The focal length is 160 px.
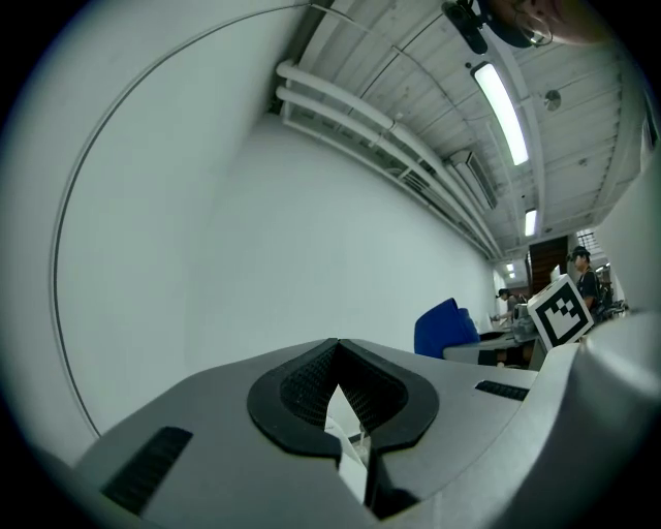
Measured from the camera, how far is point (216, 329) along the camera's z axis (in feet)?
2.21

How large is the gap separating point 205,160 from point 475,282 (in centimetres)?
404.9

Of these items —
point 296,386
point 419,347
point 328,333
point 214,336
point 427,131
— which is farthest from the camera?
point 427,131

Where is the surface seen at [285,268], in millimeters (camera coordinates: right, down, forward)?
(-290, 32, 925)

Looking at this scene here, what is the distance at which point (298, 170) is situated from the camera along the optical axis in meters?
1.09

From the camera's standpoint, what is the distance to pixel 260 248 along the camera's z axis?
2.873 feet

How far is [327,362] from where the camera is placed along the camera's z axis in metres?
0.09

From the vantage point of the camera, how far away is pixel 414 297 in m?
1.44

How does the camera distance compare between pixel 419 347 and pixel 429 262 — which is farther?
pixel 429 262

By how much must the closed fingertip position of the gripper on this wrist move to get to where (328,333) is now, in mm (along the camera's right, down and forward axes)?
(-35, 412, 863)

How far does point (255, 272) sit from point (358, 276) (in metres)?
0.72

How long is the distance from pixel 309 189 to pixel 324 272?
24.93 inches

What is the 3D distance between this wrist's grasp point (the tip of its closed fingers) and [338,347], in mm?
14

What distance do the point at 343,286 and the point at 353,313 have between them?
213mm

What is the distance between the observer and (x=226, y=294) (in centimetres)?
74.0

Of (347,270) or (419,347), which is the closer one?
(419,347)

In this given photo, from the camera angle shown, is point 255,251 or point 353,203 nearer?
point 255,251

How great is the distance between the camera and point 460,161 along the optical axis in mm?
1295

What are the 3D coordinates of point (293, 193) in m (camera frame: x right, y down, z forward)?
(-0.280, -0.493, 1.036)

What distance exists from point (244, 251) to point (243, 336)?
1.565ft

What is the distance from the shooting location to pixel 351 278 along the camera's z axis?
113.6cm

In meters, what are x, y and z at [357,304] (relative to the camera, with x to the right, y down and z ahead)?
(0.183, 0.307, 1.120)

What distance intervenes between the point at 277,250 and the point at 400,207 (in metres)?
1.41

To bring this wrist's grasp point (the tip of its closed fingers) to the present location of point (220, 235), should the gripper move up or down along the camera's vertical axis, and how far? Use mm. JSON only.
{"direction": "up", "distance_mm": 214}

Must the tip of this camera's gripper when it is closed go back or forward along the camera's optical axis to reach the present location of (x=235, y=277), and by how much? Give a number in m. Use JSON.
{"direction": "forward", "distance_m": 0.671}

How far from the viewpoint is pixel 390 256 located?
1.38 m

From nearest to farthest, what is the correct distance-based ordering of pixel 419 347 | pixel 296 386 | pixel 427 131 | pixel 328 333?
pixel 296 386 < pixel 419 347 < pixel 328 333 < pixel 427 131
